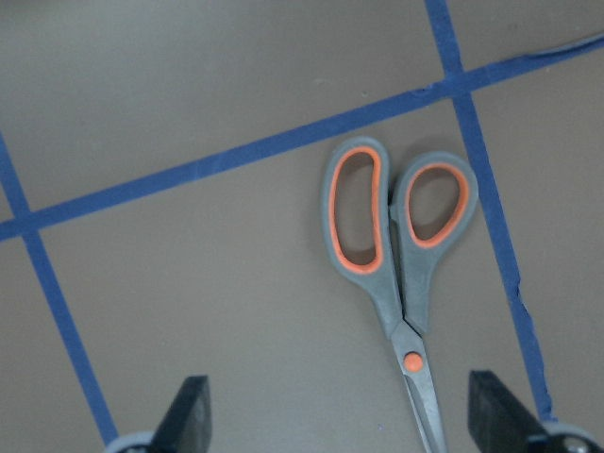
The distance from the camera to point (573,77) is 21.6 centimeters.
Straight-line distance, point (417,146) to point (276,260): 9.5 centimeters.
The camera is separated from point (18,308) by 24.7 centimeters.
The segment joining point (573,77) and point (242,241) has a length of 18.7 centimeters.
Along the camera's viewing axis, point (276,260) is 23.7 centimeters out.
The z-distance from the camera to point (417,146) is 22.5 centimeters.
